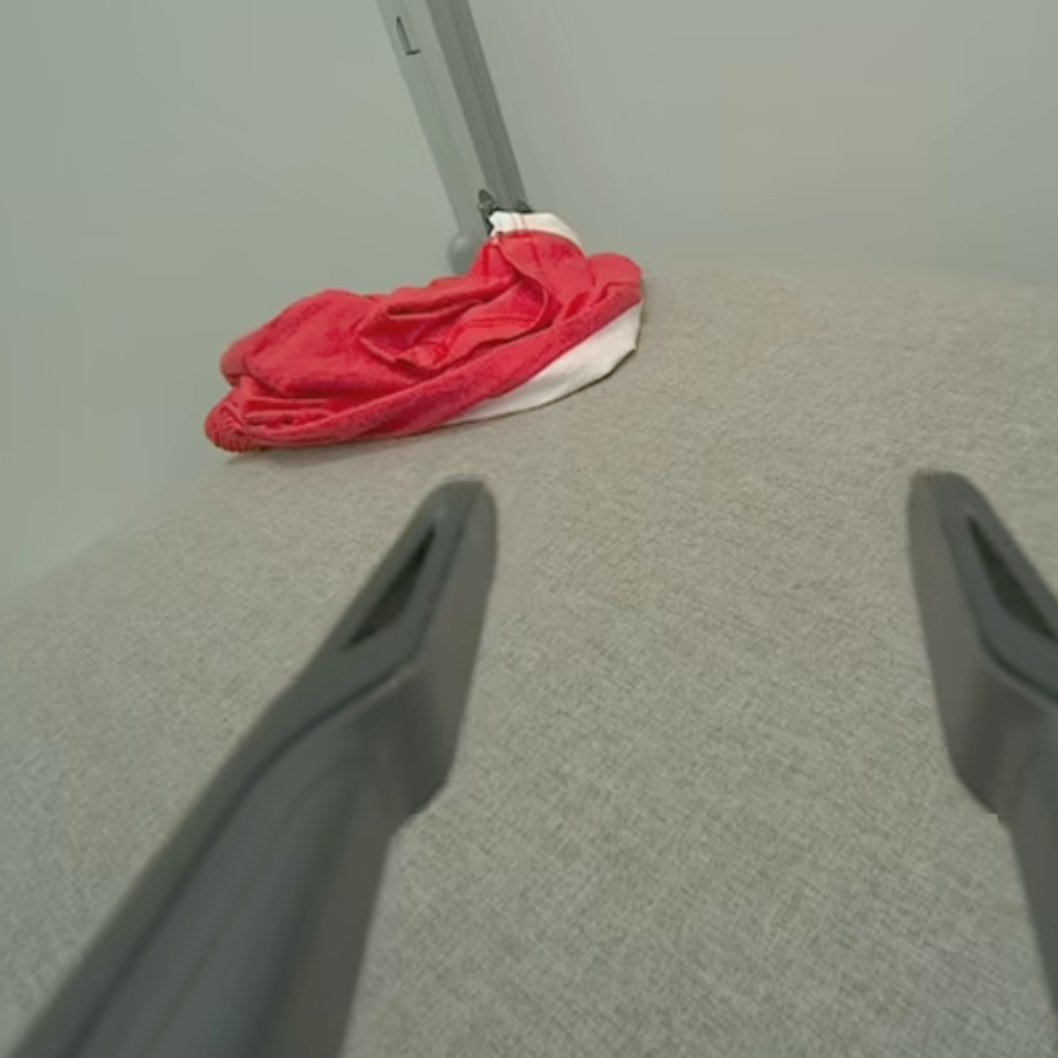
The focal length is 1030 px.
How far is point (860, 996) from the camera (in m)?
0.20
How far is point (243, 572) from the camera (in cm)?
39.7
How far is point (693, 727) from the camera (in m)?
0.27
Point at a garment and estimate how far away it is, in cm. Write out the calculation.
Location: (422, 341)
Edges: (213, 444), (630, 261)
Size in the image = sqrt((630 - 213)^2 + (444 - 261)^2) = 455 px
Physical size: about 22.2 cm
Distance = focal length * physical size / size in the image = 1030 * 22.2 / 455 = 50.3 cm
